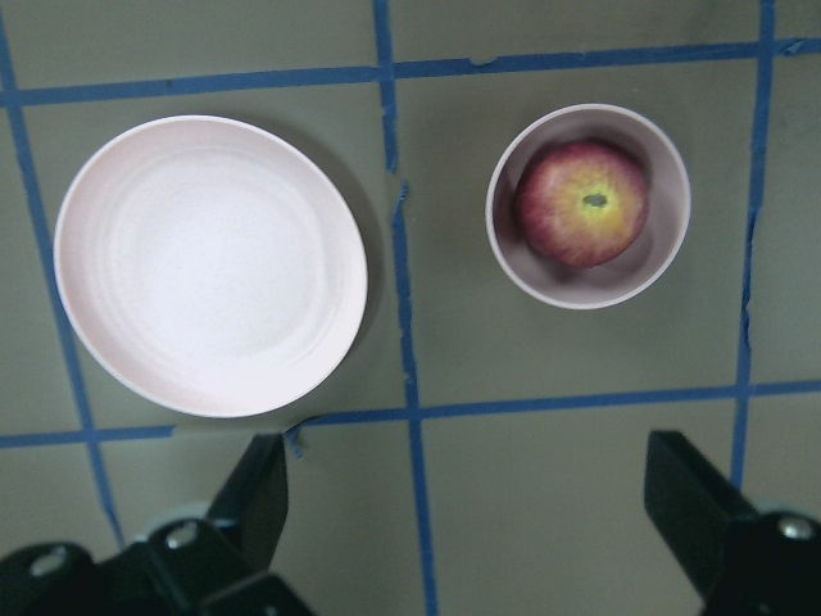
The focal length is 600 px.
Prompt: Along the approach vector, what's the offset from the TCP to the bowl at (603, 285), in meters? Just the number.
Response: 0.231

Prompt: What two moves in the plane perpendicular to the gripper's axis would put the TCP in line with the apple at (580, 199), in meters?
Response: right 0.074, up 0.060

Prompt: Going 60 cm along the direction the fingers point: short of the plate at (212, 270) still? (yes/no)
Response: No.

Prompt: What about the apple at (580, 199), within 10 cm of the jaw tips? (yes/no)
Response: No.

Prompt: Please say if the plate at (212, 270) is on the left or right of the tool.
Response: left

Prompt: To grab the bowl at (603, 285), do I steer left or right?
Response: right

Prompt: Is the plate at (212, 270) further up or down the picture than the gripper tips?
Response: Up.

